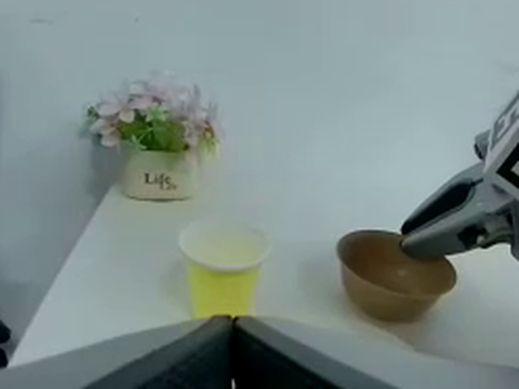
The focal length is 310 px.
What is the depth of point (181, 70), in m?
0.538
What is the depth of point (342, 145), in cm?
61.3
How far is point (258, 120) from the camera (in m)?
0.580
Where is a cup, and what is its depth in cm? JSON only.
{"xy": [233, 254], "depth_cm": 26.4}
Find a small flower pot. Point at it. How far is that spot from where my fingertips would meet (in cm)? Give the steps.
Where the fingertips would meet: at (250, 312), depth ≈ 11.0 cm
Small flower pot: at (153, 174), depth ≈ 47.0 cm
Forward = object depth − fingertip depth = 47.0 − 11.0 = 36.0 cm
Right of the fingertips ≈ -12.2 cm
Down from the fingertips ≈ -4.2 cm
Total distance = √(forward² + right² + down²) = √(36.0² + (-12.2)² + (-4.2)²) = 38.2 cm
